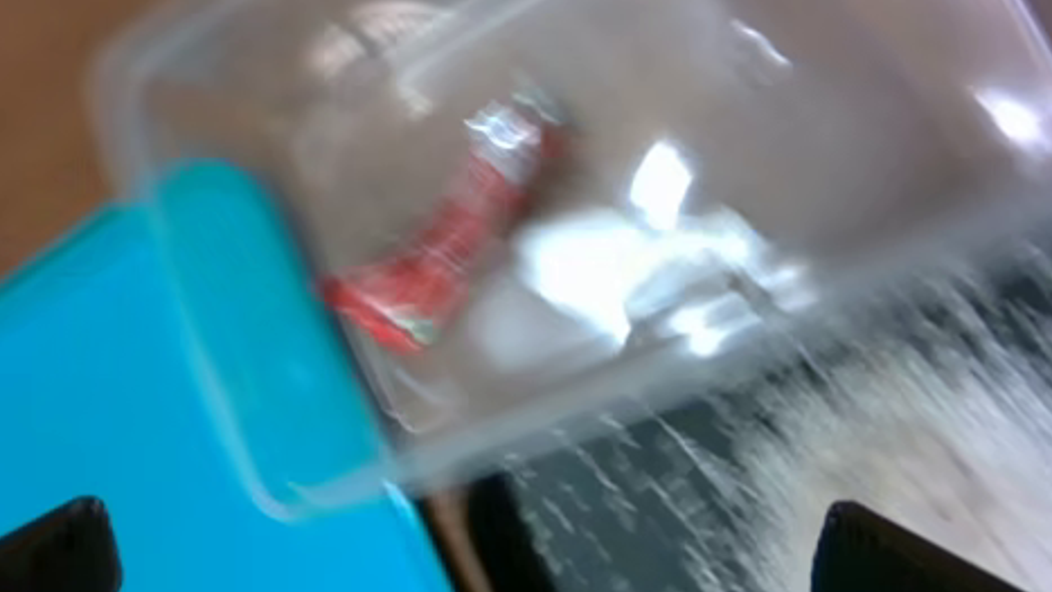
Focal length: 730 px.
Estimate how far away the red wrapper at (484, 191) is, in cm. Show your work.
Actual size ≈ 12.5 cm
Opposite edges: (364, 329), (550, 117)
Size in pixels = √((550 - 364)² + (329 - 117)²) = 282 px
Distance = focal length × actual size / size in pixels = 730 × 12.5 / 282 = 32.4 cm
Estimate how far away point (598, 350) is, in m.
0.306
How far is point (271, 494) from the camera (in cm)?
24.7
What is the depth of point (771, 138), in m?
0.284
